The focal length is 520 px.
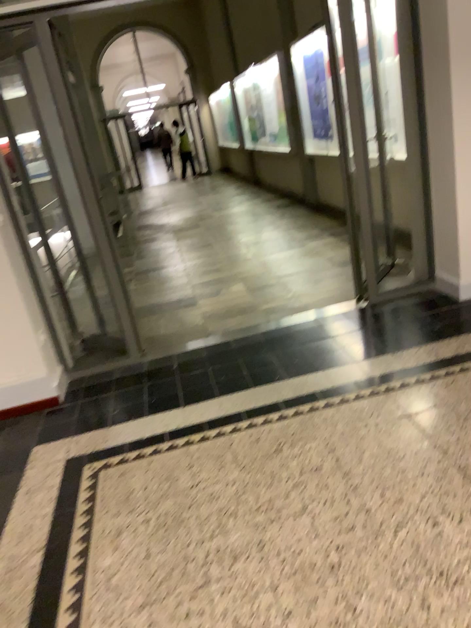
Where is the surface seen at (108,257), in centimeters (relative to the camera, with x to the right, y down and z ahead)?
(-82, -32, 339)

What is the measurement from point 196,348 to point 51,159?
147cm

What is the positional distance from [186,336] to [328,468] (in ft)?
6.51

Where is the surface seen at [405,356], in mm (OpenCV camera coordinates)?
(914, 260, 2795)

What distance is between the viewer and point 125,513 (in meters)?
2.12

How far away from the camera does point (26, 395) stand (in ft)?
10.3

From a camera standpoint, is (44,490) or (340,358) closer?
(44,490)

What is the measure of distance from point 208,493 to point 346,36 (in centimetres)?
287

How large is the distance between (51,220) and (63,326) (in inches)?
28.0

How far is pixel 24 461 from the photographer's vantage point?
263 centimetres

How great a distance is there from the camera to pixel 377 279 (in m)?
4.09

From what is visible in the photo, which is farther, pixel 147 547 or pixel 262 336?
pixel 262 336

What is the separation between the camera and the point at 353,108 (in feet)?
10.9

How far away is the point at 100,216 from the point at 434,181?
2.18m

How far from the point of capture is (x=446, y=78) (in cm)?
305

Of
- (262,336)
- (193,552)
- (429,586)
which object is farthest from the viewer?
(262,336)

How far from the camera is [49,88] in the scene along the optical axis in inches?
119

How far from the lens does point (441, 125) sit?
322cm

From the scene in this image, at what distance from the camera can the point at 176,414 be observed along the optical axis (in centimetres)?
277

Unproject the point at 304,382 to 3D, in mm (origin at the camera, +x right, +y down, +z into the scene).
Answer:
(376, 406, 2805)

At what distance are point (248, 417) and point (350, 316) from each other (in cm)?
132

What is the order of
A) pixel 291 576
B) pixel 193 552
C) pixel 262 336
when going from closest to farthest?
pixel 291 576 < pixel 193 552 < pixel 262 336

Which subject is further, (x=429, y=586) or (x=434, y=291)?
(x=434, y=291)
